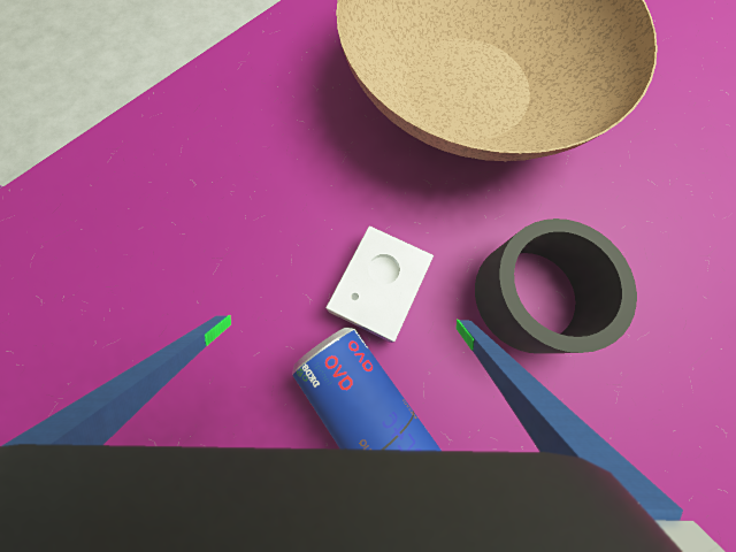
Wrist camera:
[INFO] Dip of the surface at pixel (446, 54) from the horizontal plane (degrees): 0 degrees
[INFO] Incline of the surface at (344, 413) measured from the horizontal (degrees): 20 degrees
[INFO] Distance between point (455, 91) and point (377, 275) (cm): 21.3 centimeters
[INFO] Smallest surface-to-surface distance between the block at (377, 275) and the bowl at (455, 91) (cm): 7.6 centimeters
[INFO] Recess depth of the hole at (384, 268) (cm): 0.8 centimeters
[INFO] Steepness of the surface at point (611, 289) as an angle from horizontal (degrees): 90 degrees
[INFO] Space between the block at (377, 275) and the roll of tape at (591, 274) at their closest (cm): 4.3 centimeters
